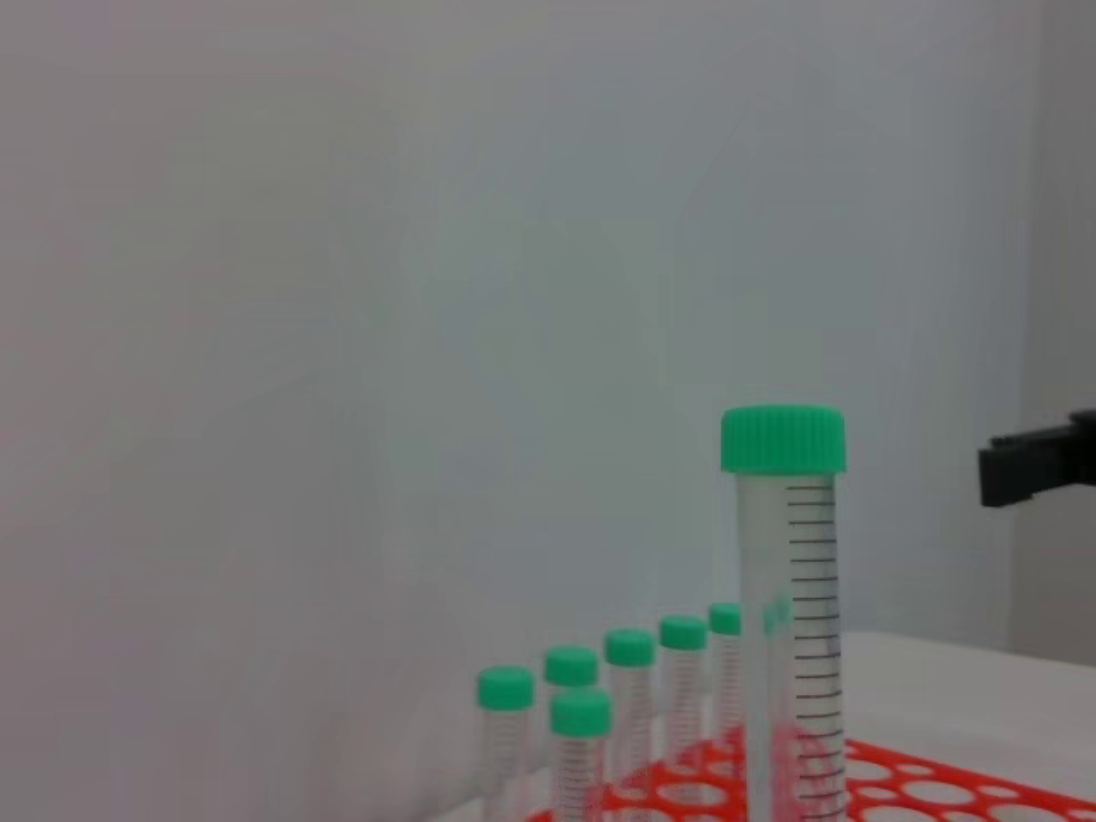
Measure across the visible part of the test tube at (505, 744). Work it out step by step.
Actual span ≈ 1.6 cm
Edges: (483, 744), (528, 744)
Apparent span = 528 - 483 = 45 px
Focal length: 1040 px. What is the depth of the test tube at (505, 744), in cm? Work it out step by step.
Distance = focal length × actual span / apparent span = 1040 × 1.6 / 45 = 37.0 cm
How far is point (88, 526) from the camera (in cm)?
38.4
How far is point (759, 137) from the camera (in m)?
0.722
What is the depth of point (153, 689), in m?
0.403
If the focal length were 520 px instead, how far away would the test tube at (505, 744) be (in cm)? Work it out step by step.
Distance = focal length × actual span / apparent span = 520 × 1.6 / 45 = 18.5 cm
